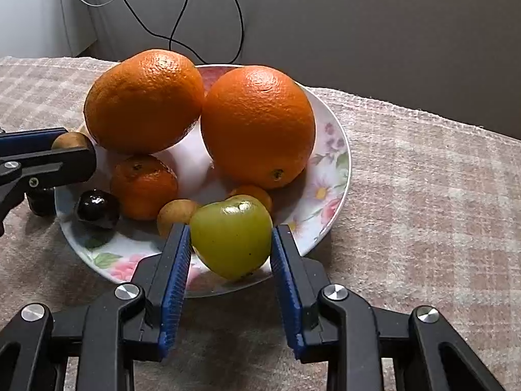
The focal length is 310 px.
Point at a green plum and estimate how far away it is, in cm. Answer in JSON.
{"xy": [231, 237], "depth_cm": 11.0}
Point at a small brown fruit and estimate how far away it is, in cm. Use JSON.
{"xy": [174, 214], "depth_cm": 15.5}
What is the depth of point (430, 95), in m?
0.493
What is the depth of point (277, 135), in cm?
15.2
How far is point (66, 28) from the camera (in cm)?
58.9
